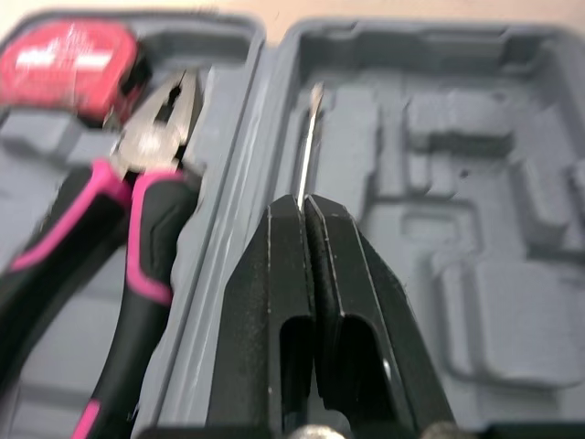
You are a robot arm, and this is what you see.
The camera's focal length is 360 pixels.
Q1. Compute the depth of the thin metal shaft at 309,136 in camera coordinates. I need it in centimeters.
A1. The camera is 12.2 centimeters from the thin metal shaft at 309,136.

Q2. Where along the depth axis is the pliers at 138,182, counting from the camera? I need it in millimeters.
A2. Roughly 111 millimeters from the viewpoint.

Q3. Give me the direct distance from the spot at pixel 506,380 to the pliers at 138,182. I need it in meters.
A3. Just about 0.112 meters.

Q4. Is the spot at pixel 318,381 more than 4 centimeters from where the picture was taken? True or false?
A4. true

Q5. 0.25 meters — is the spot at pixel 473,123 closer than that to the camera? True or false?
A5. true

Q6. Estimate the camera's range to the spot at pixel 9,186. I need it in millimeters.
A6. 136 millimeters, roughly.

